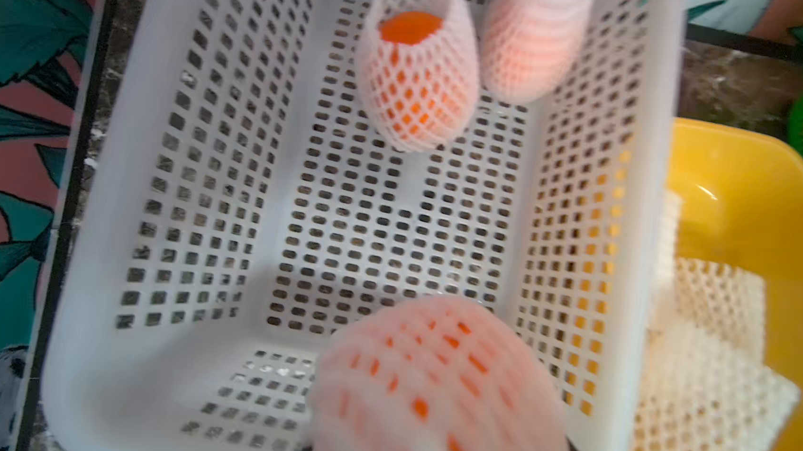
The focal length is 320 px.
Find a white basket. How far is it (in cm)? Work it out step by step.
Pixel: (138, 369)
Endpoints: (76, 242), (643, 242)
Span in the image = 643 - 76 = 567 px
Physical span: about 26.4 cm
Depth = focal length * physical span / span in the image = 320 * 26.4 / 567 = 14.9 cm
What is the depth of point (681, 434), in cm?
20.2
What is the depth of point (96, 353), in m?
0.138
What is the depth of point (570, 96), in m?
0.247
